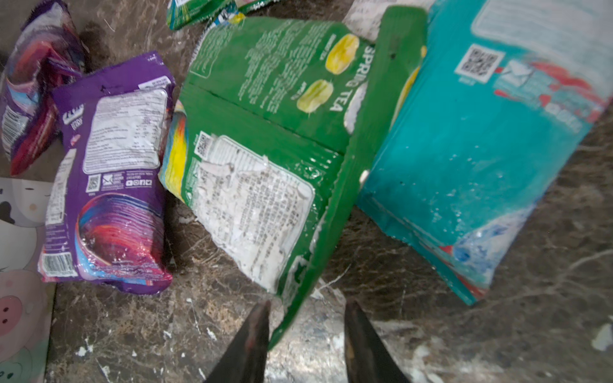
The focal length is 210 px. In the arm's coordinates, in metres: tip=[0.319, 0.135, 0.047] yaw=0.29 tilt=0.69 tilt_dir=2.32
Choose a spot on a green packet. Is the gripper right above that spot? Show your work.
Green packet: at (292, 97)
Spot straight below the gripper: (324, 287)
Error right in the image ≈ 0.002 m
Error up in the image ≈ 0.086 m
Image right, in the arm's axes = (cos(yaw), sin(yaw)) = (cos(0.29), sin(0.29)) = (0.958, 0.286)
Image up, in the arm's axes = (-sin(yaw), cos(yaw)) = (-0.286, 0.958)
Move = error right × image right + error up × image up = 0.002 × (0.958, 0.286) + 0.086 × (-0.286, 0.958) = (-0.023, 0.083) m
Goal = tip + move = (0.319, 0.135) + (-0.023, 0.083) = (0.296, 0.218) m
Distance to move = √((-0.023)² + 0.083²) = 0.086 m
Lined up (within 0.02 m)? 0.086 ≥ 0.02, so no
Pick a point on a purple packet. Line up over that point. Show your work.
Purple packet: at (105, 210)
Spot straight below the gripper: (324, 287)
Error right in the image ≈ -0.148 m
Error up in the image ≈ 0.045 m
Image right, in the arm's axes = (cos(yaw), sin(yaw)) = (cos(0.29), sin(0.29)) = (0.958, 0.286)
Image up, in the arm's axes = (-sin(yaw), cos(yaw)) = (-0.286, 0.958)
Move = error right × image right + error up × image up = -0.148 × (0.958, 0.286) + 0.045 × (-0.286, 0.958) = (-0.155, 0.001) m
Goal = tip + move = (0.319, 0.135) + (-0.155, 0.001) = (0.164, 0.136) m
Distance to move = √((-0.155)² + 0.001²) = 0.155 m
Lined up to begin with (within 0.02 m)? 0.155 ≥ 0.02, so no
